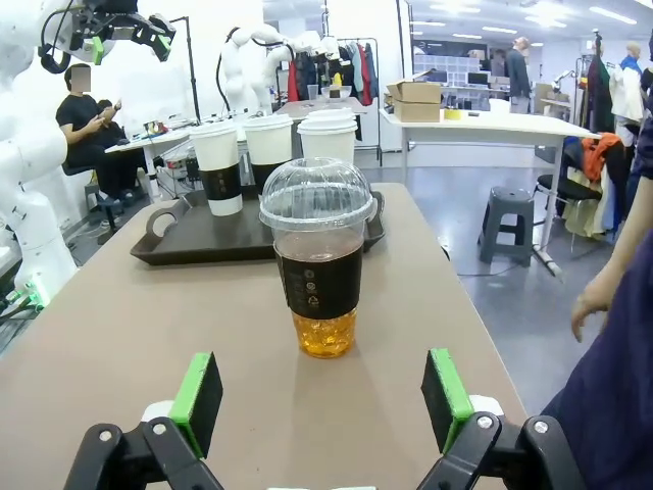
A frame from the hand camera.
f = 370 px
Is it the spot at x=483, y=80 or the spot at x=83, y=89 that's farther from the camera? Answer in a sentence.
Of the spot at x=483, y=80 and the spot at x=83, y=89, the more distant from the viewpoint is the spot at x=483, y=80.

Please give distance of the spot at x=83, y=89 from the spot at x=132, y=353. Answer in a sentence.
The direct distance between the spot at x=83, y=89 and the spot at x=132, y=353 works out to 2.74 m.

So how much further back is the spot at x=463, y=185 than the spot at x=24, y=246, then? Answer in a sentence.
The front-to-back separation from the spot at x=24, y=246 back to the spot at x=463, y=185 is 2.81 m.

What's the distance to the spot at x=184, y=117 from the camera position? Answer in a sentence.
From the lens, the spot at x=184, y=117 is about 2.30 m away.

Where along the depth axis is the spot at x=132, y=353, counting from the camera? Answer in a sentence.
The distance from the camera to the spot at x=132, y=353 comes out to 0.36 m.

